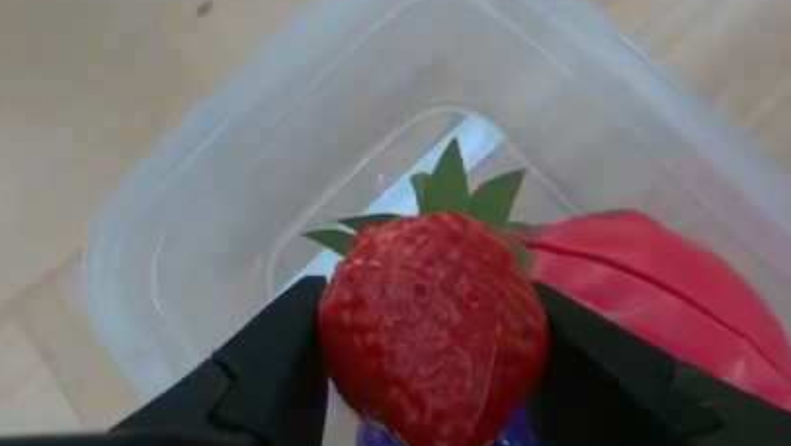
In the photo, the red pepper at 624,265 appears, relative to the red strawberry at 432,321, more to the right.
toward the red strawberry at 432,321, the camera-relative depth direction for the red pepper: closer
